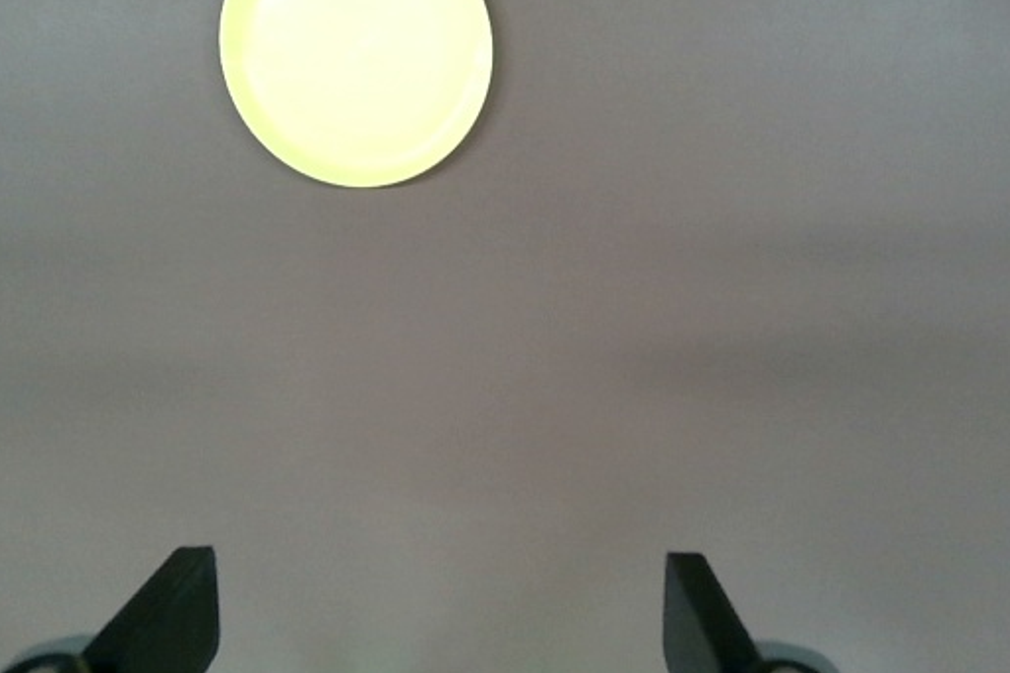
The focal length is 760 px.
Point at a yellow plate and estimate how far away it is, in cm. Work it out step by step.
Position in the image: (359, 42)
Opposite edges: (219, 46), (493, 46)
Size in the image = 493 - 219 = 274 px
Real size ≈ 18.5 cm
Depth = focal length * real size / size in the image = 760 * 18.5 / 274 = 51.3 cm
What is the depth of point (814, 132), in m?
0.552
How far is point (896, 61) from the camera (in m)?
0.539
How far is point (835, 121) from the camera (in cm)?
55.0
